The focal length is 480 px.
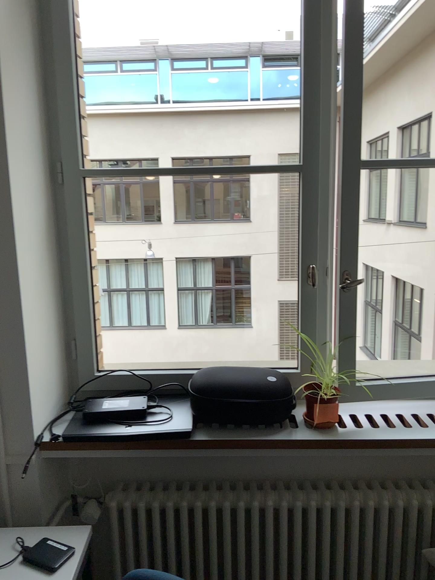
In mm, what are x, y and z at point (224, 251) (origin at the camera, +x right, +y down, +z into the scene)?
(56, -234, 3516)

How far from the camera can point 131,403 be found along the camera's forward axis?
1572 mm

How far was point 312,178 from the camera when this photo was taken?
1.58 metres

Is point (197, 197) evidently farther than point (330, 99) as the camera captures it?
Yes

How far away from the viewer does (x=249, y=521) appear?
167 cm

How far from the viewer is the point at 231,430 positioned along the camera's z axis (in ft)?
4.96

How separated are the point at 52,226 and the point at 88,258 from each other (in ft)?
0.51

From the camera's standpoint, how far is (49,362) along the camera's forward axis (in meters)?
1.56

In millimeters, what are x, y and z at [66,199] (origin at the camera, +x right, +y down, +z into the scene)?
(-503, -281, 1609)

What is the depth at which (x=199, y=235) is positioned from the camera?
11.5ft

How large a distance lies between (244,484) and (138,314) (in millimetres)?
2607

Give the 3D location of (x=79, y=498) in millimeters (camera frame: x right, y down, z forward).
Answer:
(-469, 733, 1646)

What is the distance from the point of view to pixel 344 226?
1489 mm

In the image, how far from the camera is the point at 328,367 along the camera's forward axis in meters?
1.60

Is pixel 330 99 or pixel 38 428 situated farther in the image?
pixel 330 99

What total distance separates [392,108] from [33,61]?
290 centimetres

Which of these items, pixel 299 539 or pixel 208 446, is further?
pixel 299 539

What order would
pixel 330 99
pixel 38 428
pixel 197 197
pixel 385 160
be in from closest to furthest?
pixel 38 428
pixel 330 99
pixel 385 160
pixel 197 197

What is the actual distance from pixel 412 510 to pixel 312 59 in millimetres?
1496

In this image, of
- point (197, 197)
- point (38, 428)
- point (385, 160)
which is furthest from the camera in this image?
point (197, 197)

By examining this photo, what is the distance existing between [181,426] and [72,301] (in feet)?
1.88

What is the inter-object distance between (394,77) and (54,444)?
342 cm

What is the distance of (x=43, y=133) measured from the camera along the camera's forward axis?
155cm
